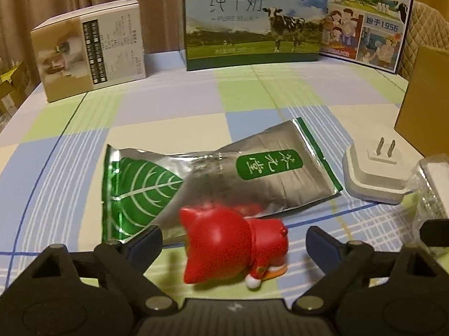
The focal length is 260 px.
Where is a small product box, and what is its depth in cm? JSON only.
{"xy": [85, 49], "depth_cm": 31.4}
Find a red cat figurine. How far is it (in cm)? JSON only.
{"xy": [225, 244], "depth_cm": 14.7}
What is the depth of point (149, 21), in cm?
109.0
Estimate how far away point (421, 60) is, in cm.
23.2
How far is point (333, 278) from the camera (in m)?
0.073
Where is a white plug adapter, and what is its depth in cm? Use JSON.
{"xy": [375, 174], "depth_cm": 20.2}
